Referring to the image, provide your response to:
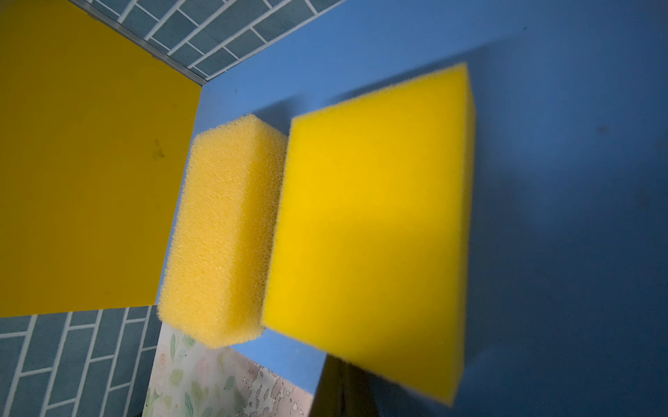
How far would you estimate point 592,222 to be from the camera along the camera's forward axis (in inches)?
2.60

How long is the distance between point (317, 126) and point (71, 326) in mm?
634

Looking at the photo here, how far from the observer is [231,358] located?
357 mm

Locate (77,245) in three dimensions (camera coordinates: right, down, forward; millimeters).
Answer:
(-191, 18, 171)

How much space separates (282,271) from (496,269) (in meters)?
0.075

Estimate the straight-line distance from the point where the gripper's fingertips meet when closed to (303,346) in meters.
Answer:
0.025

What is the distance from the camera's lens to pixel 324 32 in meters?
0.147

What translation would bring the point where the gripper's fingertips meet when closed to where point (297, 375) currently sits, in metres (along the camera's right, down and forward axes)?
(-0.019, 0.019, 0.017)

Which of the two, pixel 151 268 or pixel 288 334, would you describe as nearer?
pixel 288 334

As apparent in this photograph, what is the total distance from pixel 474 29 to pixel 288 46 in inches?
4.82

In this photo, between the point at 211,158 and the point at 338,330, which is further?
the point at 211,158

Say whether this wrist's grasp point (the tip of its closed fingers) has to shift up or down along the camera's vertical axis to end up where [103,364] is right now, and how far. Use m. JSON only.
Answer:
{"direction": "down", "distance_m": 0.224}

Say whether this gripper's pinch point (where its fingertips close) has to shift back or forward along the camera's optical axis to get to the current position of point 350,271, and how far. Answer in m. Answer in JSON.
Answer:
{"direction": "back", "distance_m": 0.018}

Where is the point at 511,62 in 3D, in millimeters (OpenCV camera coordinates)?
(62, -53, 85)

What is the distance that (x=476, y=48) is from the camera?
0.093 m

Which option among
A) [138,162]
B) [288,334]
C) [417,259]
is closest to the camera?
[417,259]

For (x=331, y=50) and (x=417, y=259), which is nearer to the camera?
(x=417, y=259)

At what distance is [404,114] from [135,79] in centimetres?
23.9

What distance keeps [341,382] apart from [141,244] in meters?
0.216

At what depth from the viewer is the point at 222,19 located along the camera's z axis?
1.348 feet

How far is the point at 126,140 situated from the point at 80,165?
0.114 ft

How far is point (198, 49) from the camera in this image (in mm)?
487

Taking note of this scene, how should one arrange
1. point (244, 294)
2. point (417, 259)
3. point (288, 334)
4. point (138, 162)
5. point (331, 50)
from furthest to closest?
1. point (138, 162)
2. point (331, 50)
3. point (244, 294)
4. point (288, 334)
5. point (417, 259)

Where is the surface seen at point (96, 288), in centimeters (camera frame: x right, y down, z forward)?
(-18.6, 5.0, 18.0)

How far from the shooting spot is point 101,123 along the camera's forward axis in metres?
0.180

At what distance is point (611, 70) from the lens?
0.070 m

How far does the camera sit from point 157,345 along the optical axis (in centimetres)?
54.7
